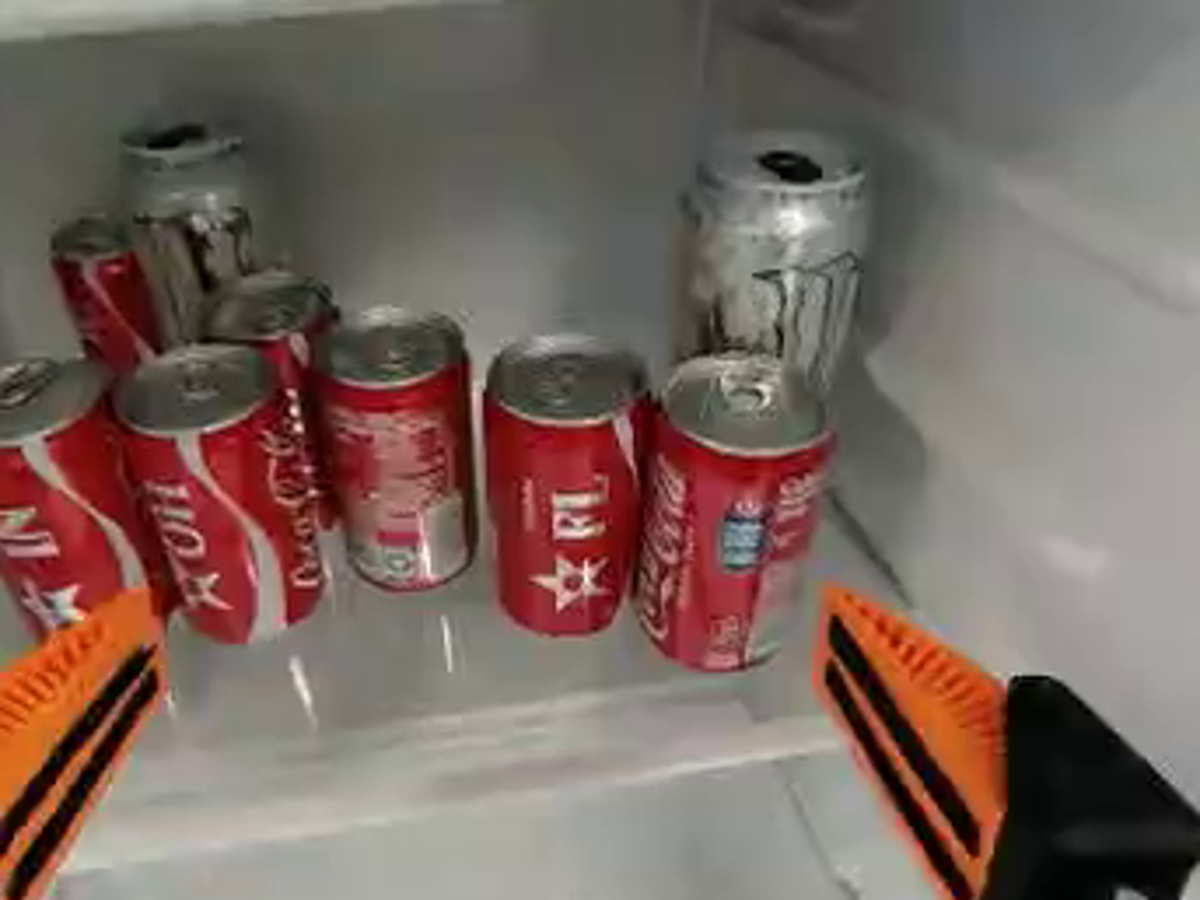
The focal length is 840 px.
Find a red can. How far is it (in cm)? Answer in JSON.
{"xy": [218, 464], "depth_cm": 27.0}
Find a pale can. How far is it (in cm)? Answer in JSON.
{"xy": [561, 411], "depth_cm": 26.4}
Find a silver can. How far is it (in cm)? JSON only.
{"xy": [778, 197], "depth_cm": 26.9}
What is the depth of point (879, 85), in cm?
29.5
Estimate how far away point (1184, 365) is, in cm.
19.8
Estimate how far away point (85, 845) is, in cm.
25.5
